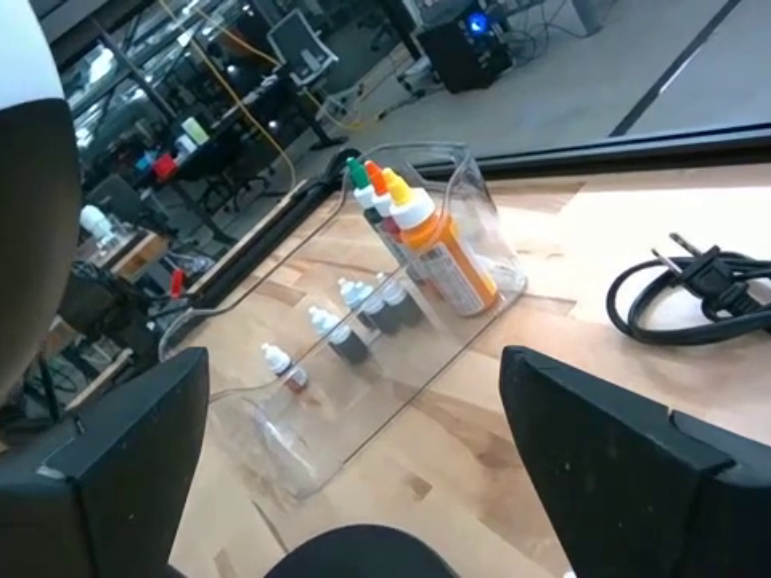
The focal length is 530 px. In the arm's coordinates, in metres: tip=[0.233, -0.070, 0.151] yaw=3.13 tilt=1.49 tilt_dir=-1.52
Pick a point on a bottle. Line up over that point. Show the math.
Bottle: at (465, 283)
Spot straight below the gripper: below the image
Offset right in the image ≈ 0.011 m
Offset up in the image ≈ 0.230 m
Image right, in the arm's axes = (cos(yaw), sin(yaw)) = (cos(3.13), sin(3.13)) = (-1.000, 0.012)
Image up, in the arm's axes = (-sin(yaw), cos(yaw)) = (-0.012, -1.000)
Move = offset right * image right + offset up * image up = 0.011 * (-1.000, 0.012) + 0.230 * (-0.012, -1.000) = (-0.014, -0.230) m
Goal = tip + move = (0.233, -0.070) + (-0.014, -0.230) = (0.219, -0.300) m
Length of the move = sqrt((-0.014)^2 + (-0.230)^2) = 0.230 m
Lined up before moving (within 0.02 m)? 0.230 >= 0.02, so no
